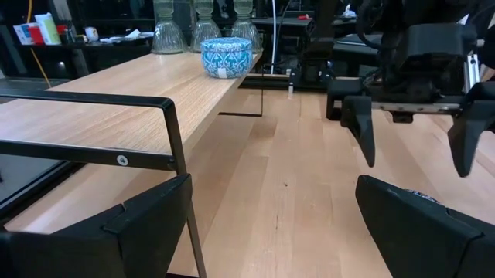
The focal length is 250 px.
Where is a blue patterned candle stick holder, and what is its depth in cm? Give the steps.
Position in the image: (226, 51)
Opposite edges: (202, 57), (252, 57)
Span in the image = 252 - 202 = 50 px
Physical span ≈ 6.6 cm
Distance from the camera = focal length * physical span / span in the image = 250 * 6.6 / 50 = 33.0 cm
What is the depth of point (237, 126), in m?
0.53
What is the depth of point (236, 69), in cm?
32.0
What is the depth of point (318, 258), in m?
0.26
